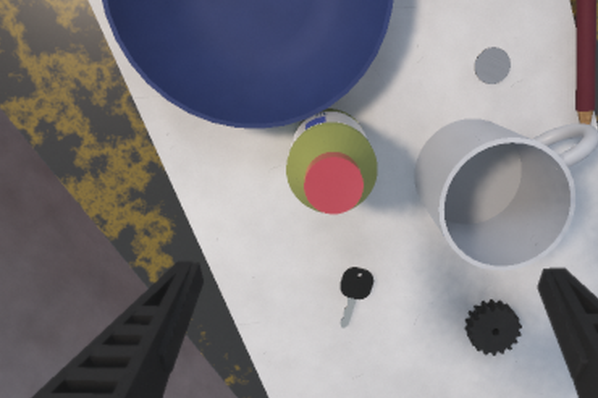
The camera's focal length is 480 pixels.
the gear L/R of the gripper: Right
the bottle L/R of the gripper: Left
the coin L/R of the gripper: Right
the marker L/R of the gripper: Right
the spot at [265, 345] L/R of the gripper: Left
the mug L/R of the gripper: Right
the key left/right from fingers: 0.007 m left
